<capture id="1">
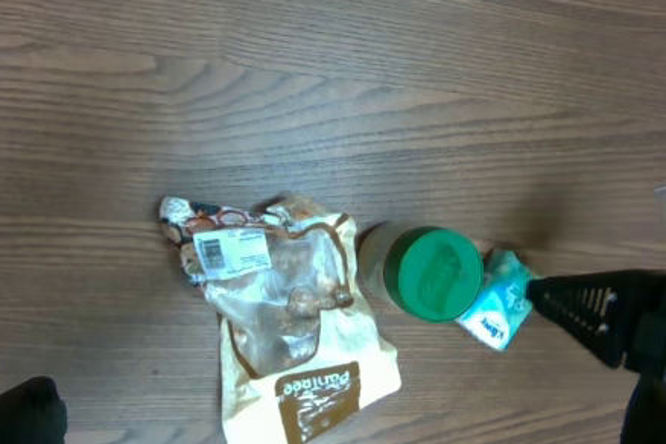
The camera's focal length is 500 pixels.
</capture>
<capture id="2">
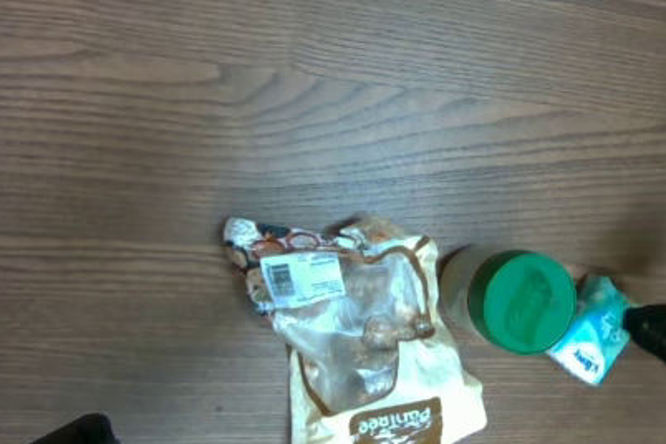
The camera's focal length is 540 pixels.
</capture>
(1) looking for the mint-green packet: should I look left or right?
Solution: right
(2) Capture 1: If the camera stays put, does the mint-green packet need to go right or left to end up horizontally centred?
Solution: left
